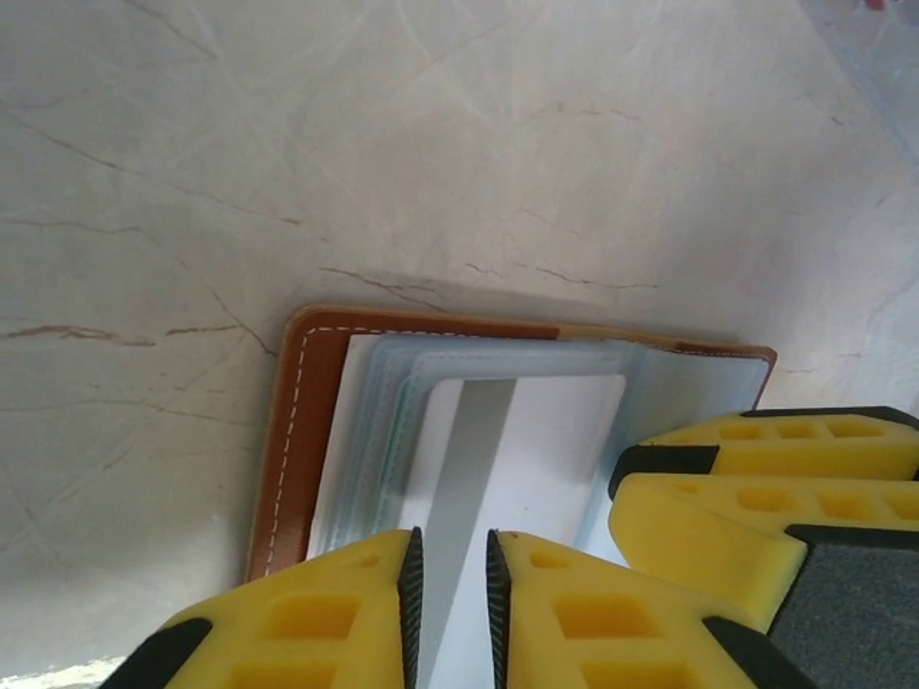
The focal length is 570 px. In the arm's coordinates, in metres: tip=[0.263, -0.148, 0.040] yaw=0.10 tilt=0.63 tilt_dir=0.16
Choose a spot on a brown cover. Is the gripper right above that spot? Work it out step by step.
Brown cover: at (296, 432)
Spot straight below the gripper: (415, 518)
Gap right in the image ~ -0.017 m
Gap up in the image ~ 0.022 m
Image right, in the arm's axes = (cos(yaw), sin(yaw)) = (cos(0.10), sin(0.10)) = (0.995, 0.100)
Image up, in the arm's axes = (-sin(yaw), cos(yaw)) = (-0.100, 0.995)
Move = gap right * image right + gap up * image up = -0.017 * (0.995, 0.100) + 0.022 * (-0.100, 0.995) = (-0.019, 0.020) m
Goal = tip + move = (0.263, -0.148) + (-0.019, 0.020) = (0.244, -0.128) m
Distance to move = sqrt((-0.019)**2 + 0.020**2) = 0.028 m
Lined up (within 0.02 m)? 0.028 >= 0.02, so no
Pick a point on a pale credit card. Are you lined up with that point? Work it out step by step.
Pale credit card: at (554, 437)
Spot straight below the gripper: (415, 518)
Gap right in the image ~ 0.035 m
Gap up in the image ~ 0.004 m
Image right, in the arm's axes = (cos(yaw), sin(yaw)) = (cos(0.10), sin(0.10)) = (0.995, 0.100)
Image up, in the arm's axes = (-sin(yaw), cos(yaw)) = (-0.100, 0.995)
Move = gap right * image right + gap up * image up = 0.035 * (0.995, 0.100) + 0.004 * (-0.100, 0.995) = (0.034, 0.007) m
Goal = tip + move = (0.263, -0.148) + (0.034, 0.007) = (0.297, -0.141) m
Distance to move = sqrt(0.034**2 + 0.007**2) = 0.035 m
Lined up (within 0.02 m)? 0.035 >= 0.02, so no
